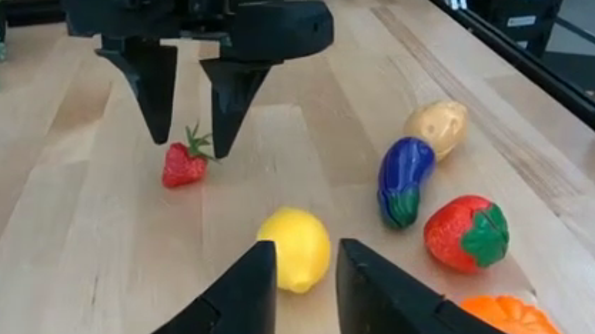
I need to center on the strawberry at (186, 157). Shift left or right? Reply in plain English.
Easy: left.
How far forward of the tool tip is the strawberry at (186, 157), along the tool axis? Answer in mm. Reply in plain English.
232 mm in the pointing direction.
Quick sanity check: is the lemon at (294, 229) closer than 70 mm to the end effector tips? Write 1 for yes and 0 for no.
0
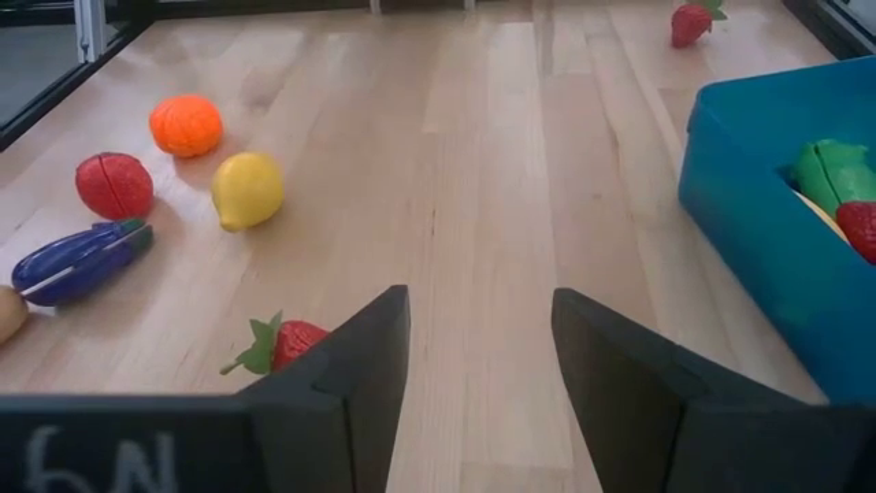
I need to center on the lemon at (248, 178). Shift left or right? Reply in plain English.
Easy: left.
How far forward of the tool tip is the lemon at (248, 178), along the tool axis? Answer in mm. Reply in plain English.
177 mm in the pointing direction.
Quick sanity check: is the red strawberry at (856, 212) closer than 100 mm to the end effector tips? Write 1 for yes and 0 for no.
0
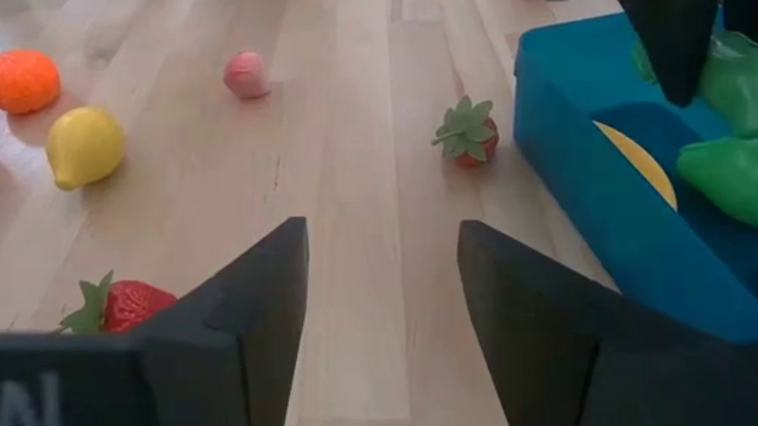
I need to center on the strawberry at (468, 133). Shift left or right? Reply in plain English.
Easy: right.
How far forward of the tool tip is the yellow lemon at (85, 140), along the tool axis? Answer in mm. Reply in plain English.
174 mm in the pointing direction.
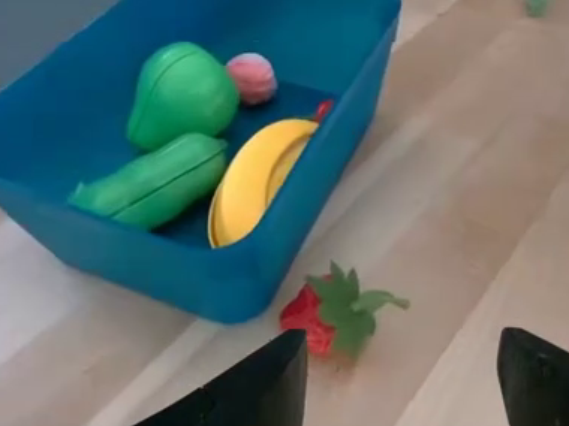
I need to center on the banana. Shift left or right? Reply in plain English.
Easy: left.
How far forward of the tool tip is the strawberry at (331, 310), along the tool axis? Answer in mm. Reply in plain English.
70 mm in the pointing direction.
